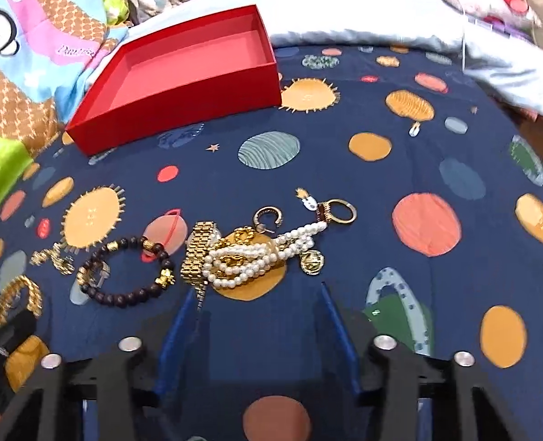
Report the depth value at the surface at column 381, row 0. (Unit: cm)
62.0
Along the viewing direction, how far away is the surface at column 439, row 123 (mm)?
222
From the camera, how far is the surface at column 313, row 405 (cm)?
10.5
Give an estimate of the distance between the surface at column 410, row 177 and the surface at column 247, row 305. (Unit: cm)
14.1
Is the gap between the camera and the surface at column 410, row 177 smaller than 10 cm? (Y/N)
N
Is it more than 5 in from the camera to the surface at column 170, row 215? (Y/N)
Y
